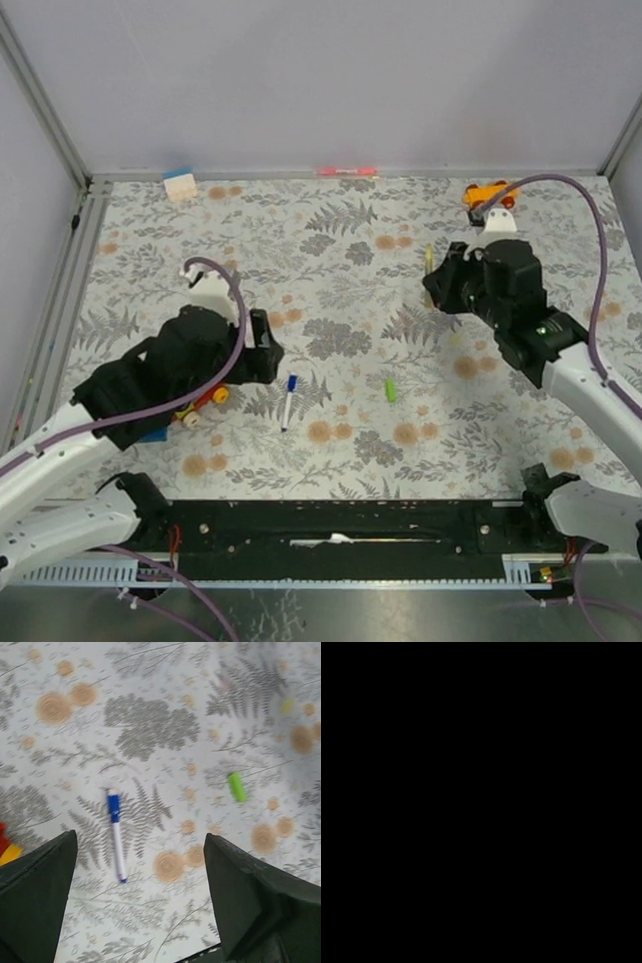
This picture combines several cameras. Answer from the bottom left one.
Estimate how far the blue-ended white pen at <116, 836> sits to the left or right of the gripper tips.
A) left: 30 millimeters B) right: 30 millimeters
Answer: A
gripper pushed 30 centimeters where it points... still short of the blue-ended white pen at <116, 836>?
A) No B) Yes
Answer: A
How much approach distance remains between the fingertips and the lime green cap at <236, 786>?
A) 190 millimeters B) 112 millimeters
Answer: A
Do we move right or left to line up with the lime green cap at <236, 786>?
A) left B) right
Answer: B
